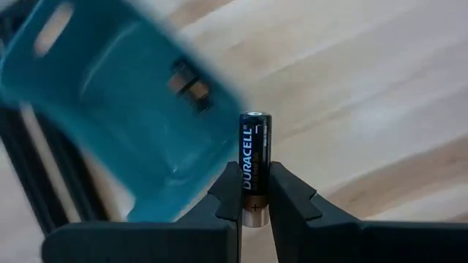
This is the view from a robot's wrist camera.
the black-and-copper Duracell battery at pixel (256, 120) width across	0.01 meters
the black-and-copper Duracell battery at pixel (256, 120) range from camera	0.09 meters
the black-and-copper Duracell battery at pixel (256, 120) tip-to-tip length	0.05 meters
